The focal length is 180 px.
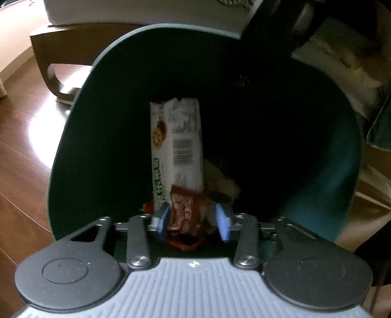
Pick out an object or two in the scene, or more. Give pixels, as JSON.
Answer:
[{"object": "teal bin", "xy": [73, 137]}, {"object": "white cookie package", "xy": [176, 144]}, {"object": "orange wrapper", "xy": [183, 244]}, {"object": "red snack wrapper", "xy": [184, 213]}]

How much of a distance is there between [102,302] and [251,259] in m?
0.053

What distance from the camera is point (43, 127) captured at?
41.8cm

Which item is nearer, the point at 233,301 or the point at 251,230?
the point at 233,301

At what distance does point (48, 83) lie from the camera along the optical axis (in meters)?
0.440

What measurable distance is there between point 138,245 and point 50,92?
74.3 centimetres

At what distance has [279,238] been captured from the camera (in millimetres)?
72

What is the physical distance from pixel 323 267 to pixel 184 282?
5.0 centimetres

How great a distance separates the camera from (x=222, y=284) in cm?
4.8

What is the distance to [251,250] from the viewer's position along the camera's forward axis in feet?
0.214

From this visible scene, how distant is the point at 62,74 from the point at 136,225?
2.490 ft

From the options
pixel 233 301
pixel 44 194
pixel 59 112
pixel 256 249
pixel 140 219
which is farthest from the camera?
pixel 59 112

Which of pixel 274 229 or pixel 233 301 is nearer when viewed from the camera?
pixel 233 301

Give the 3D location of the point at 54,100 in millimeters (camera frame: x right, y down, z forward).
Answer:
(-508, -212, 476)

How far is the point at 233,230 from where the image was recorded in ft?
0.306

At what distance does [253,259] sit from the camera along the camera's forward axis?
5.9cm

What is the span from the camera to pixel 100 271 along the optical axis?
4.8 centimetres

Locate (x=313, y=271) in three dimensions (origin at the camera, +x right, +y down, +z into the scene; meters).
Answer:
(0.041, 0.039, 0.046)
